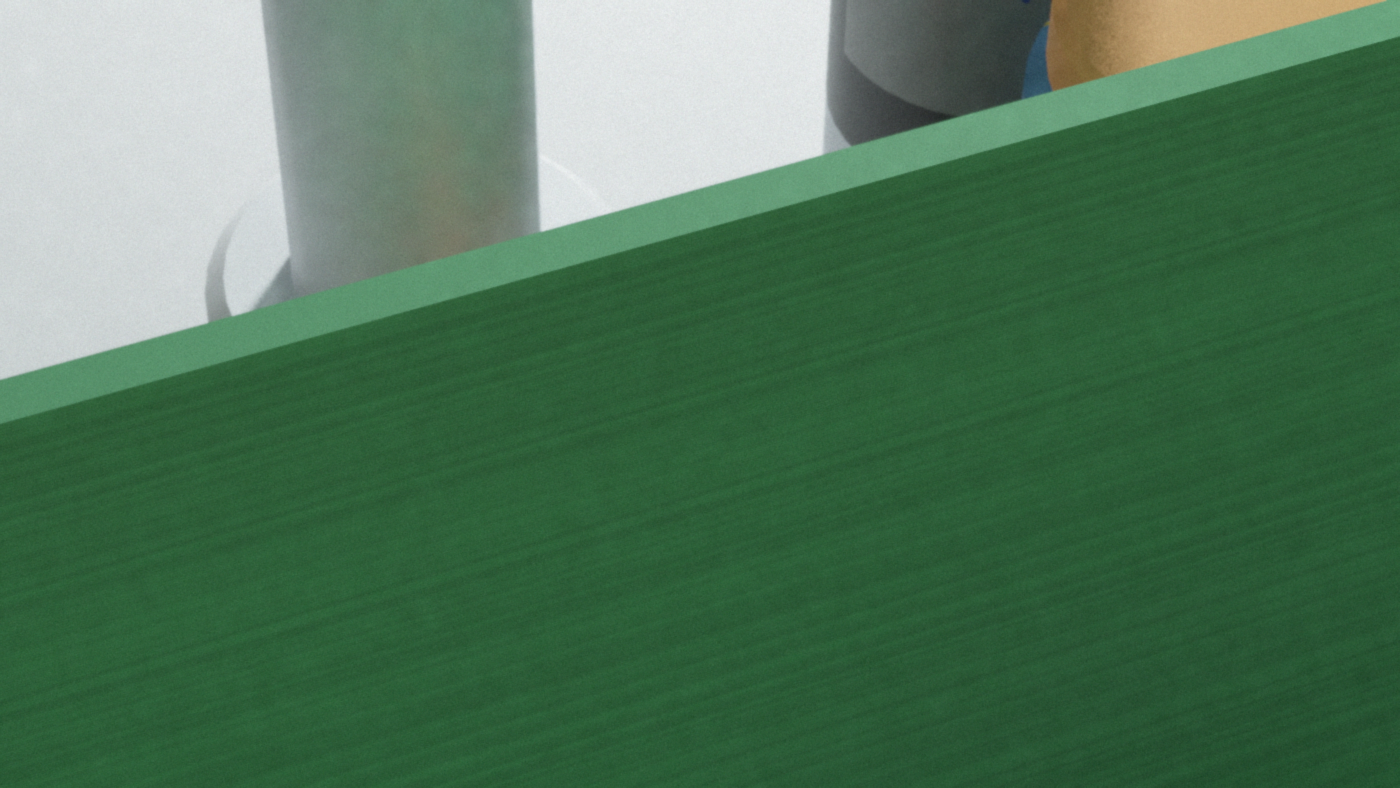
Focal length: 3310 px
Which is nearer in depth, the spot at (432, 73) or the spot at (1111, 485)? The spot at (1111, 485).
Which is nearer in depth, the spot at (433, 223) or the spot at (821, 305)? The spot at (821, 305).
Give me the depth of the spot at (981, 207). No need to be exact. 39 cm.
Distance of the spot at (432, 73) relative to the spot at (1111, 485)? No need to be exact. 17 cm.
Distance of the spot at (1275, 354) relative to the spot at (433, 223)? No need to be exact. 20 cm.
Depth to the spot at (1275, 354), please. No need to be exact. 44 cm.
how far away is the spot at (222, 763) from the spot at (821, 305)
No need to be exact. 9 cm.
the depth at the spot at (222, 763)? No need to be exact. 41 cm.
